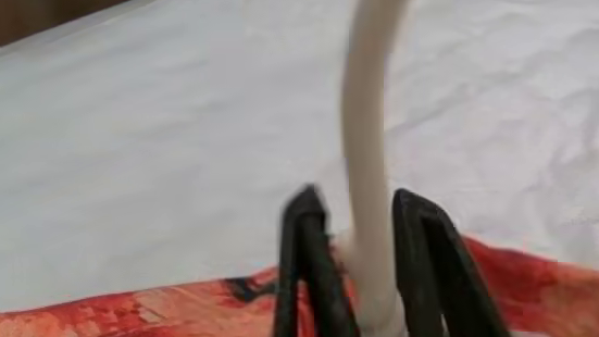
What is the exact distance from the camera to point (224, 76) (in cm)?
72.0

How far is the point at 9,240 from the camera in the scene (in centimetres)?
62.4

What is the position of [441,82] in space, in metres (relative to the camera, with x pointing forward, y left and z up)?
(0.672, -0.134, 0.080)

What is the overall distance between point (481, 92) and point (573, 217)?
0.16 meters

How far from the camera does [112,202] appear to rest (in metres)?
0.64

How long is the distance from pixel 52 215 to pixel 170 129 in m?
0.13

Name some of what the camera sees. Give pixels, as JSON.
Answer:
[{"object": "hanger", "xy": [369, 172]}]

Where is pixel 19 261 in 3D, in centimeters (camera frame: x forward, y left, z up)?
(60.9, 24.3, -8.1)

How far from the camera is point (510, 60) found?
0.68 m

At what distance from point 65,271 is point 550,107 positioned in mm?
448

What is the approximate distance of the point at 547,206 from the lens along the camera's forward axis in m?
0.57

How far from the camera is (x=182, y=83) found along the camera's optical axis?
724mm

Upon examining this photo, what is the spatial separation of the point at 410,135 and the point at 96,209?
28.9 cm

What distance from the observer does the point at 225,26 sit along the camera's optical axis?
2.532 ft

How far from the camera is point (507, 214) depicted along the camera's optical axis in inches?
22.39
